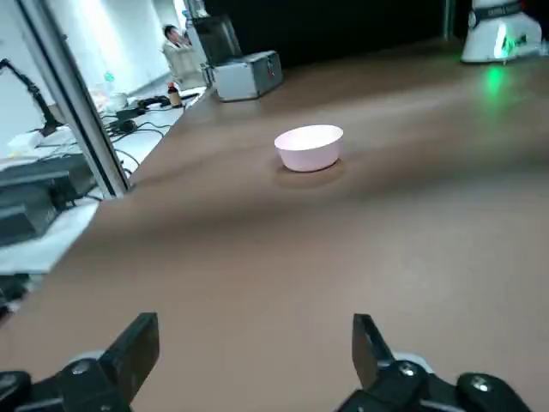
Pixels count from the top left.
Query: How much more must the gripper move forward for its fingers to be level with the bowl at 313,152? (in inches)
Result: 15.6
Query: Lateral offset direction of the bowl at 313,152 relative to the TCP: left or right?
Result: right
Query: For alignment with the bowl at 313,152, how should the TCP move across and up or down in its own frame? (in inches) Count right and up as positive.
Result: [2.4, 3.8]
